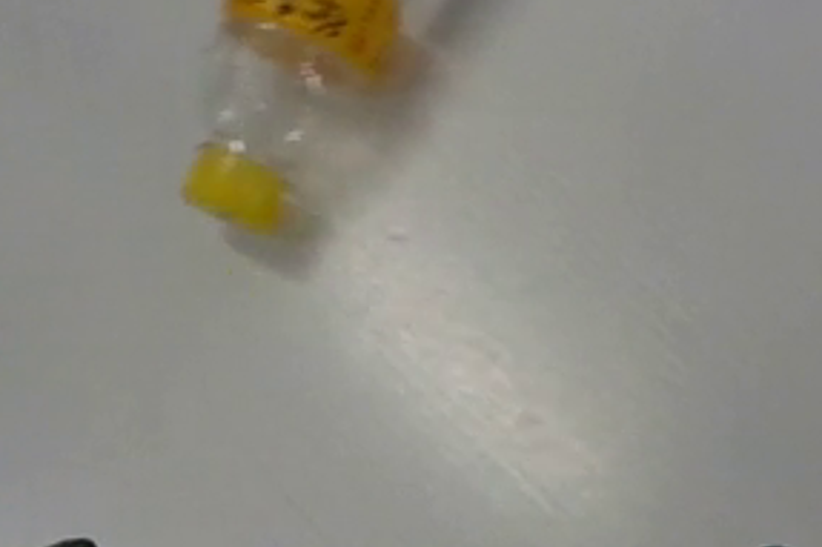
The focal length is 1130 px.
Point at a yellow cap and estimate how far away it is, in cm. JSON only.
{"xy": [239, 190], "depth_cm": 36.7}
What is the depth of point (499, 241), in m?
0.374
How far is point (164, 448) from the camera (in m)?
0.387
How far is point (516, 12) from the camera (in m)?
0.388
